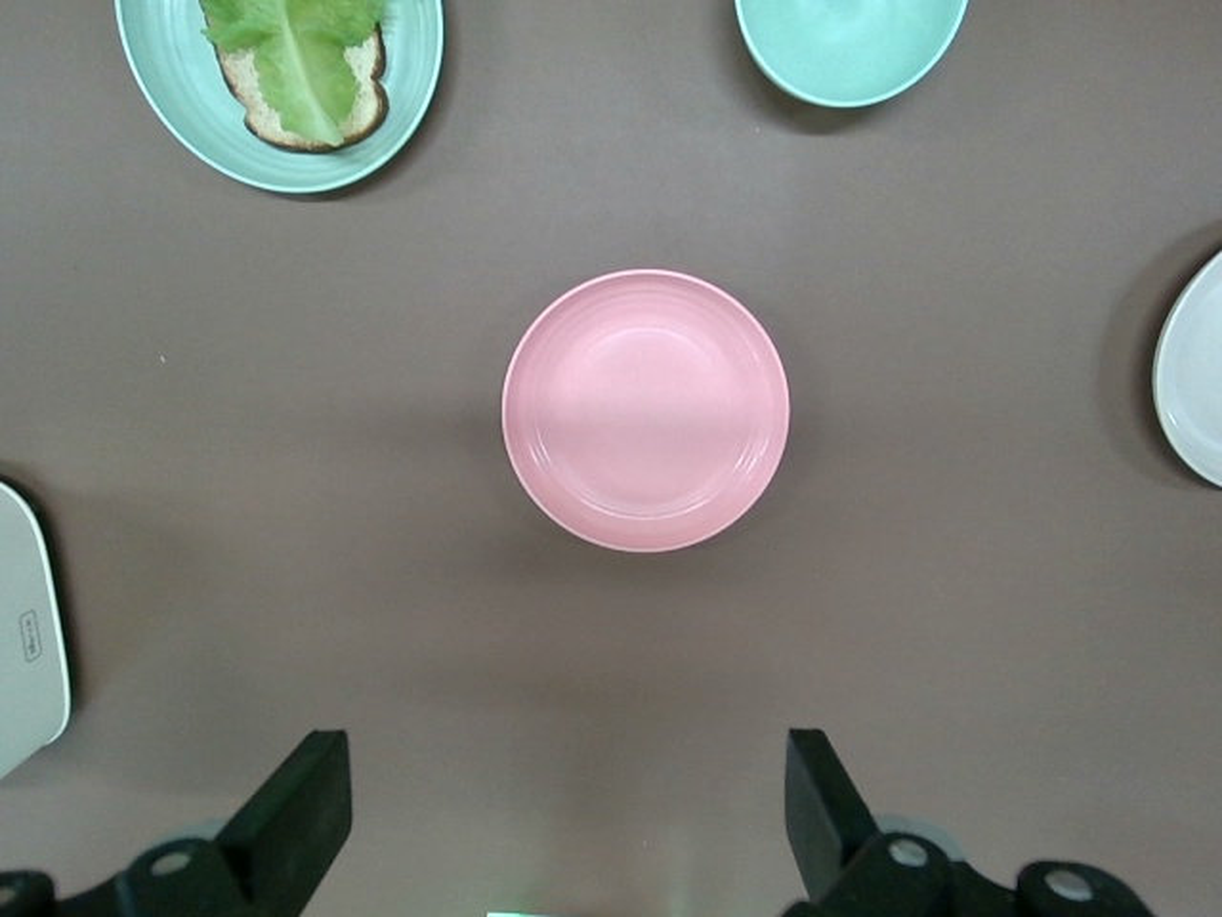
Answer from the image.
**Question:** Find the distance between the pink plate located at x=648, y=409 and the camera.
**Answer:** 530 millimetres

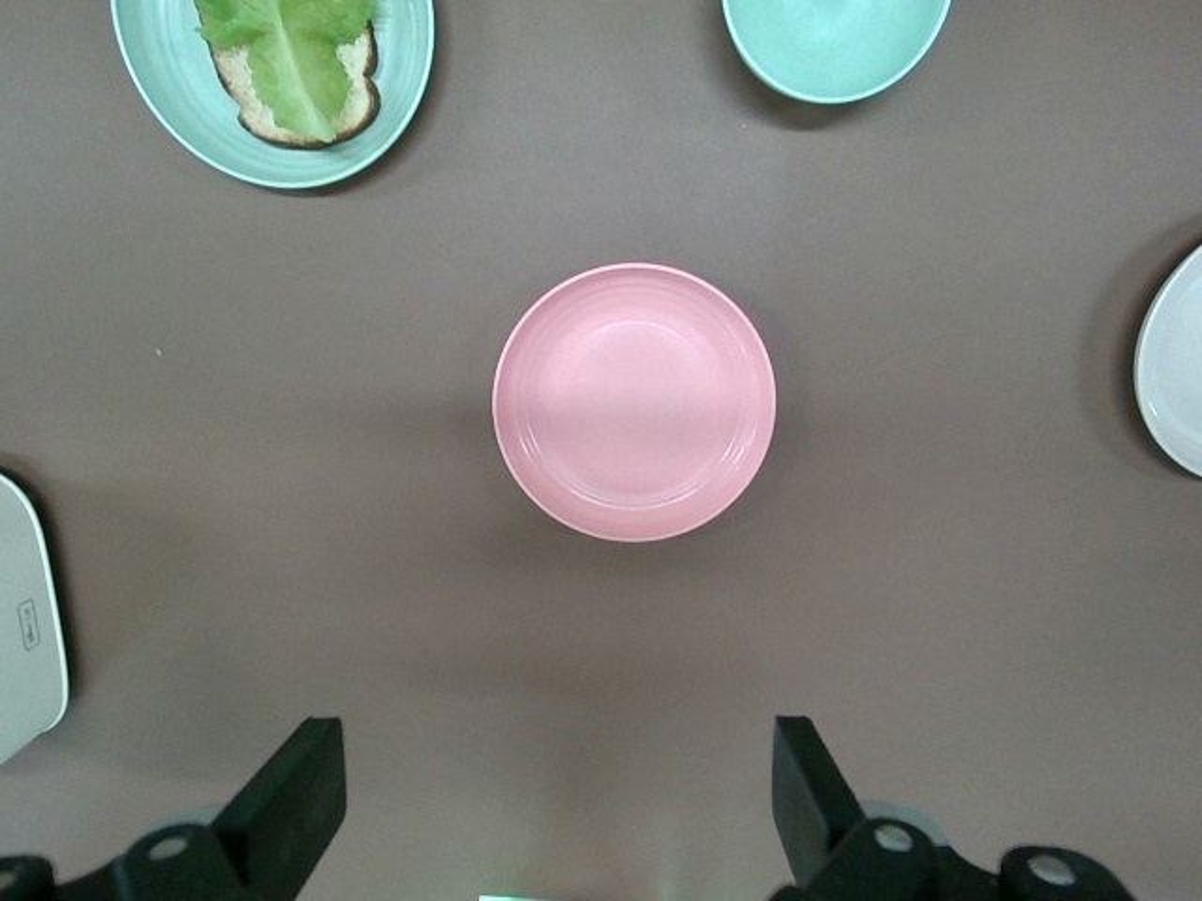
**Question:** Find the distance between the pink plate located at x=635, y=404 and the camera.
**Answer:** 530 millimetres

